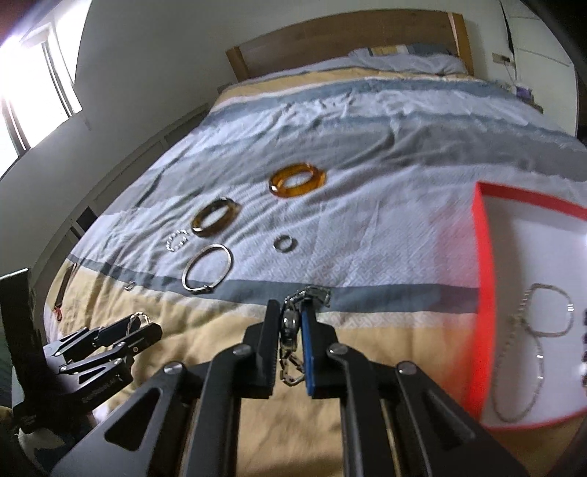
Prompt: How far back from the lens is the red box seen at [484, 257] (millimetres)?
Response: Roughly 122 millimetres.

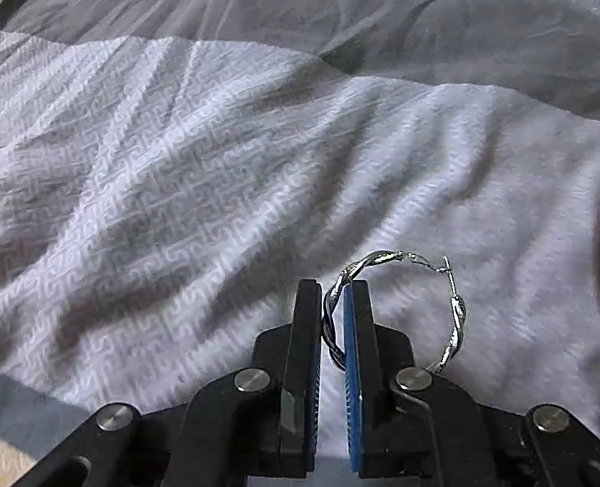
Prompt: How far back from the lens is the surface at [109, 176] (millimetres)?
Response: Roughly 166 millimetres.

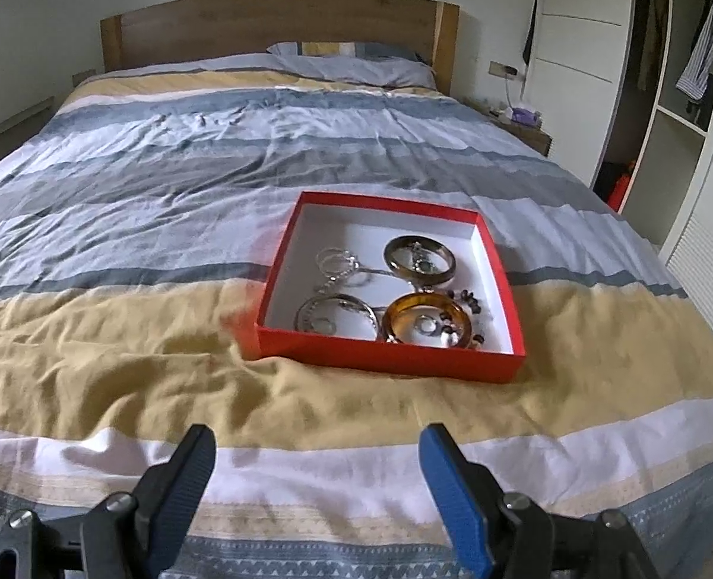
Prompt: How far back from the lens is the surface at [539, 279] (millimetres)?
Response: Roughly 376 millimetres.

